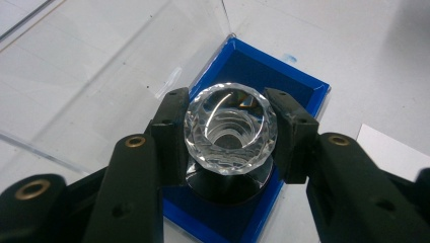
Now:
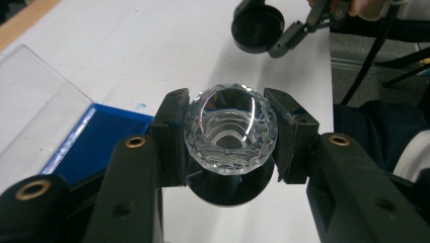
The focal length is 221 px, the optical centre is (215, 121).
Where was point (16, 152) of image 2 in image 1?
[114, 81]
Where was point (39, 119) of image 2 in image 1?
[141, 40]
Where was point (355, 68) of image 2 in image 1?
out of view
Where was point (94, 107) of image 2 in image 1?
[233, 44]
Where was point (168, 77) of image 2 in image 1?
[327, 24]
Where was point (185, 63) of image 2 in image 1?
[349, 8]
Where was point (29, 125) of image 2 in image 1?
[129, 44]
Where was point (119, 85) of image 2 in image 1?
[254, 17]
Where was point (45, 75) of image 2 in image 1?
out of view
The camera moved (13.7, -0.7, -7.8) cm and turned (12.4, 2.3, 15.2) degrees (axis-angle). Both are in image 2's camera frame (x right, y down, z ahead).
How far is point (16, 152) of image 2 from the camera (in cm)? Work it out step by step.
Same point in image 1: (114, 81)
Lens distortion: small
Without the rotation = (114, 81) rotated by (-12.4, -2.3, -15.2) degrees = (103, 158)
Disparity in x = 103 - 16 = 87 px
Pixels from centre = 103 - 215 = -112 px
Depth = (focal length × move right - pixels from centre × move ahead) / disparity = (221 × 13.7 - (-112) × (-7.8)) / 87 = (3027.7 - 873.6) / 87 = 2154.1 / 87 = 24.8 cm
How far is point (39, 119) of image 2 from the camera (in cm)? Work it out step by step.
Same point in image 1: (141, 40)
Lens distortion: small
Without the rotation = (141, 40) rotated by (-12.4, -2.3, -15.2) degrees = (123, 112)
Disparity in x = 123 - 39 = 84 px
Pixels from centre = 123 - 215 = -92 px
Depth = (focal length × move right - pixels from centre × move ahead) / disparity = (221 × 13.7 - (-92) × (-7.8)) / 84 = (3027.7 - 717.6) / 84 = 2310.1 / 84 = 27.5 cm
